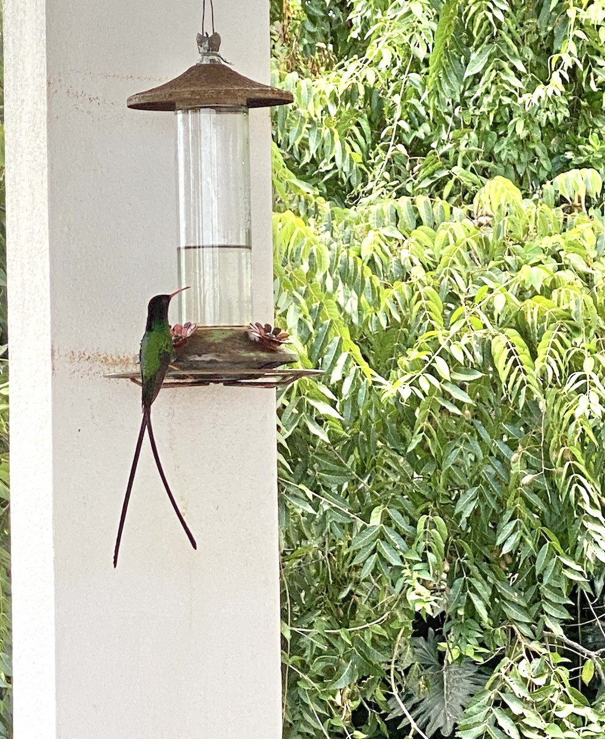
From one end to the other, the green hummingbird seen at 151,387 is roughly 22 cm.
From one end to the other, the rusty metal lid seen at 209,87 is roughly 13 cm.
